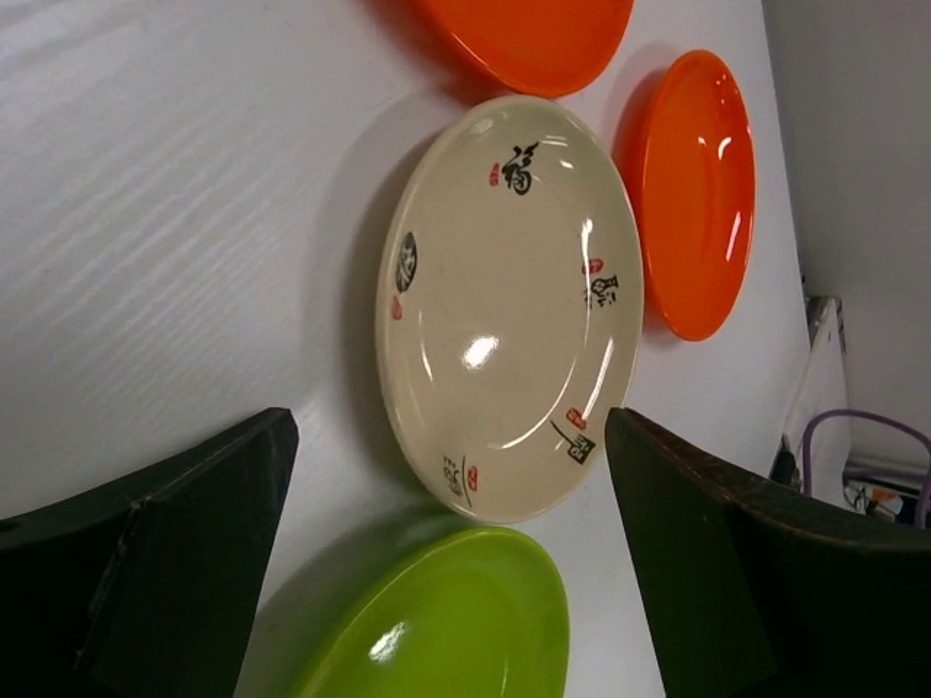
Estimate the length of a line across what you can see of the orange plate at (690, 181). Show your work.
Physical size ≈ 14.7 cm
Edge pixels: (674, 64), (713, 333)
Size in the image = √((713 − 674)² + (333 − 64)²) = 272 px
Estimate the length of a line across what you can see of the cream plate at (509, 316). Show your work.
Physical size ≈ 14.6 cm
Edge pixels: (509, 98), (509, 521)
Size in the image = 521 − 98 = 423 px
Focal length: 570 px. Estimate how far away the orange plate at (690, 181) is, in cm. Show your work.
Distance from the camera = focal length × physical size / size in the image = 570 × 14.7 / 272 = 30.8 cm
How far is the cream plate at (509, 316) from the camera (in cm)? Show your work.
Distance from the camera = focal length × physical size / size in the image = 570 × 14.6 / 423 = 19.7 cm
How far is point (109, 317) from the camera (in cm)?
12.0
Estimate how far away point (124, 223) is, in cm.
12.0
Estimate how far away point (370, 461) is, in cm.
17.6
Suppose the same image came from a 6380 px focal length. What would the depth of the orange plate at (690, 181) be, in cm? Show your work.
Distance from the camera = focal length × physical size / size in the image = 6380 × 14.7 / 272 = 344.8 cm
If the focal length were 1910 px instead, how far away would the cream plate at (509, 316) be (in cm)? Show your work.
Distance from the camera = focal length × physical size / size in the image = 1910 × 14.6 / 423 = 65.9 cm
